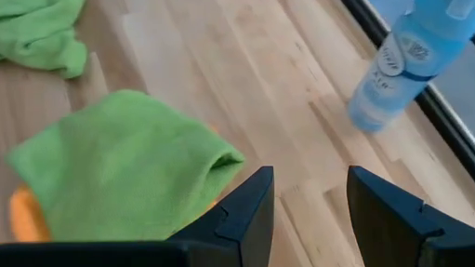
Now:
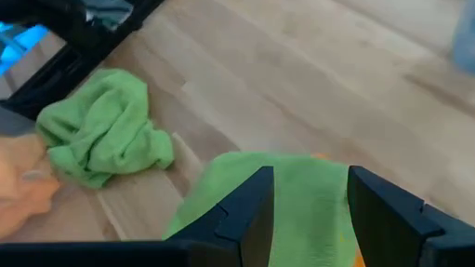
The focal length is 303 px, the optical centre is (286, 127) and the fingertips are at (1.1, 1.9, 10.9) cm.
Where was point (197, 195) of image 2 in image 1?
[88, 116]
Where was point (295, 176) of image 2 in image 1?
[184, 133]
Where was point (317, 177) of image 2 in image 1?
[199, 141]
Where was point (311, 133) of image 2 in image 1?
[216, 110]
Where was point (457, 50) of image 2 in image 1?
[352, 101]
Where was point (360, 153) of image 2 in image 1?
[247, 144]
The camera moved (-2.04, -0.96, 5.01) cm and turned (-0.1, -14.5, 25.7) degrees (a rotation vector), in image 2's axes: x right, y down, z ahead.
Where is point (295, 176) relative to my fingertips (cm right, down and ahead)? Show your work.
In image 1: (184, 133)
Lens distortion: small
With the camera's turn undone = (184, 133) rotated by (0.1, 14.5, -25.7) degrees = (274, 157)
Parallax in x = 274 − 295 = -21 px
Pixels from centre = 274 − 286 = -12 px
Depth = (focal length × move right − pixels from centre × move ahead) / parallax = (303 × (-2.04) − (-12) × 5.01) / (-21) = (-618.12 − (-60.12)) / (-21) = -558 / (-21) = 26.6 cm
Right of the camera = (x − centre x) × depth / focal length = (295 − 286) × 26.6 / 303 = 0.8 cm
Down from the camera = (y − centre y) × depth / focal length = (176 − 127) × 26.6 / 303 = 4.3 cm
From the fingertips = (right, down, depth) − fingertips = (0.8, 4.3, 26.6) − (1.1, 1.9, 10.9) = (-0.3, 2.4, 15.7) cm
Between the fingers? no
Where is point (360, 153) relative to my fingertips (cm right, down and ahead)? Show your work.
In image 1: (247, 144)
Lens distortion: small
With the camera's turn undone = (247, 144) rotated by (0.1, 14.5, -25.7) degrees = (333, 142)
Parallax in x = 333 − 360 = -27 px
Pixels from centre = 333 − 286 = 47 px
Depth = (focal length × move right − pixels from centre × move ahead) / parallax = (303 × (-2.04) − 47 × 5.01) / (-27) = (-618.12 − 235.47) / (-27) = -853.59 / (-27) = 31.6 cm
Right of the camera = (x − centre x) × depth / focal length = (360 − 286) × 31.6 / 303 = 7.7 cm
Down from the camera = (y − centre y) × depth / focal length = (153 − 127) × 31.6 / 303 = 2.7 cm
From the fingertips = (right, down, depth) − fingertips = (7.7, 2.7, 31.6) − (1.1, 1.9, 10.9) = (6.6, 0.8, 20.7) cm
Between the fingers? no
